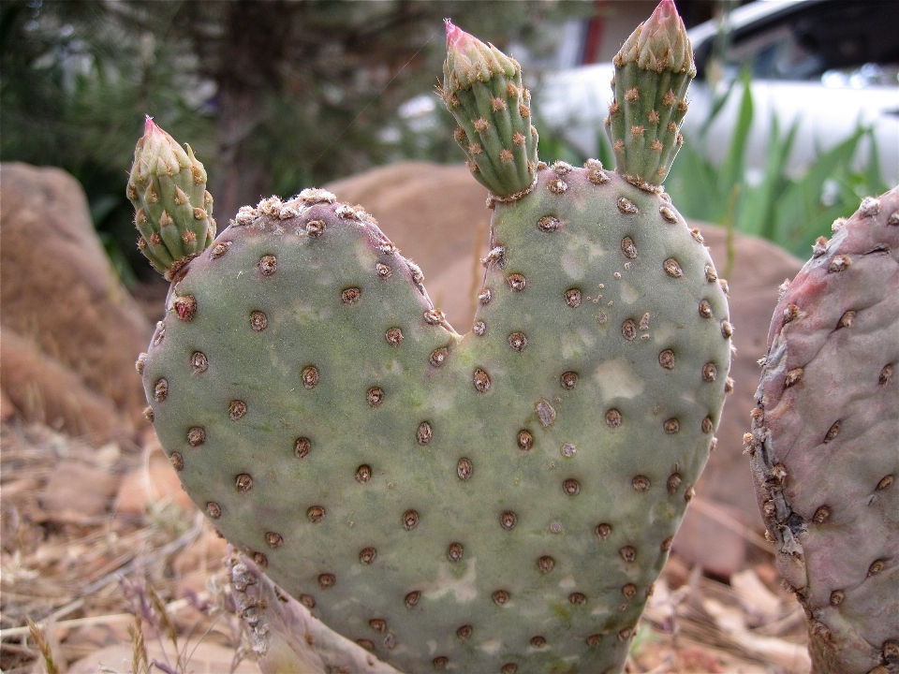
what's the real distance the surface at column 203, row 346 to the cactus flower bud seen at column 491, row 114
Options: 12 centimetres | 7 centimetres
7 centimetres
30 centimetres: is the cactus flower bud seen at column 491, row 114 farther than that from the camera?
Options: No | Yes
No
How far back from the lens is the surface at column 204, row 432?
Options: 5 centimetres | 23 centimetres | 3 centimetres | 11 centimetres
23 centimetres
what's the real distance the surface at column 204, row 432 to the surface at column 854, row 570
Options: 28 centimetres | 13 centimetres
13 centimetres
